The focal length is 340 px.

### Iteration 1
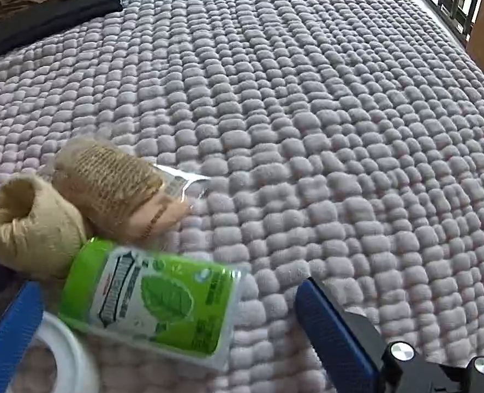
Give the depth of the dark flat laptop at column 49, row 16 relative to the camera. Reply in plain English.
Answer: It's 23.1 cm away.
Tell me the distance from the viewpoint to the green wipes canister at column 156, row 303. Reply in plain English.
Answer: It's 10.0 cm away.

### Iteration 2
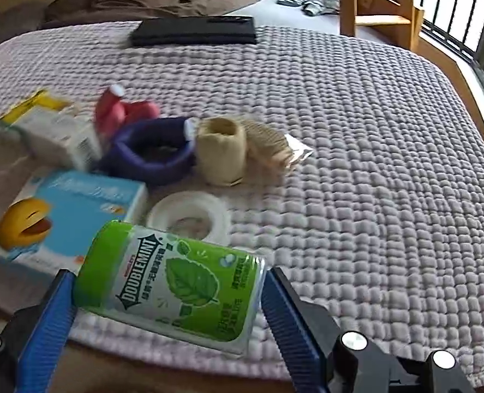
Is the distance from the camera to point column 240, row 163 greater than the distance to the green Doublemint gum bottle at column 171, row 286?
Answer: Yep
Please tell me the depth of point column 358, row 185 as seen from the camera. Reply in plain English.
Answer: Maybe 25.7 cm.
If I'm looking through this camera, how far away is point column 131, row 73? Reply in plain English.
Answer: It's 34.8 cm away.

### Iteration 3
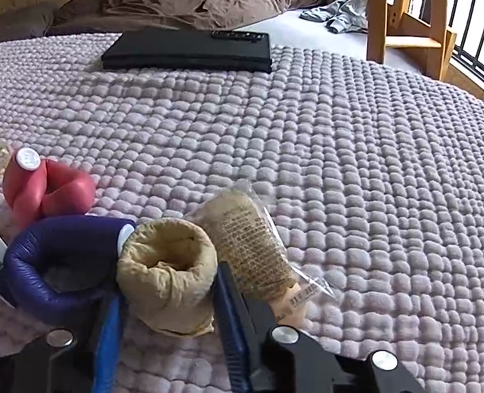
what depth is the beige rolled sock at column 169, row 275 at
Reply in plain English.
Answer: Estimated at 9.9 cm.
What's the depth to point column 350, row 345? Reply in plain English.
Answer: Around 13.4 cm.
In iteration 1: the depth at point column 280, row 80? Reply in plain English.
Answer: Roughly 18.2 cm from the viewpoint.
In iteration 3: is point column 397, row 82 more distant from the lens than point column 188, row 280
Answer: Yep
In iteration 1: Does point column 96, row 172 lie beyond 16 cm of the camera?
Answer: Nope
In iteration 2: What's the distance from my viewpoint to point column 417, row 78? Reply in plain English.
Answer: Somewhere near 37.9 cm.
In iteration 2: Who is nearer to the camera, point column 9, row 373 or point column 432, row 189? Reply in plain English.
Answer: That's point column 9, row 373.
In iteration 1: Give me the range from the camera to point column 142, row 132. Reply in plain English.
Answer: About 16.4 cm.
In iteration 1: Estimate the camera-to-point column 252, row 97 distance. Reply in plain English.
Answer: Its depth is about 17.6 cm.
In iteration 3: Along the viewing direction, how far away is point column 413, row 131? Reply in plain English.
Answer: Roughly 24.3 cm from the viewpoint.
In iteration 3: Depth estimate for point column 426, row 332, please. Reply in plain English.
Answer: Around 13.9 cm.
